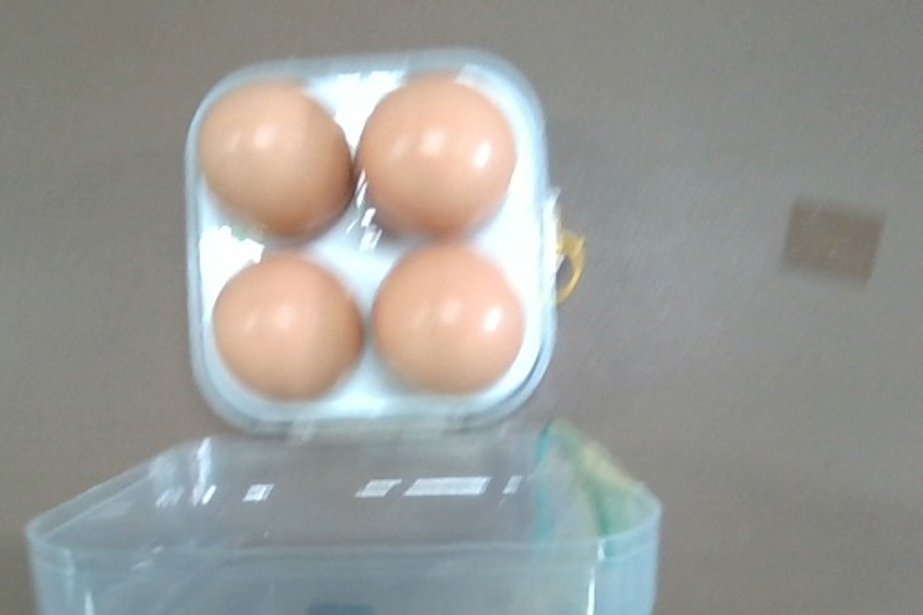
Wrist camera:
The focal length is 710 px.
- Determine the physical width of the egg at pixel column 276, row 153. No need to be exact. Tell me briefly.
- About 42 mm, judging by the image.
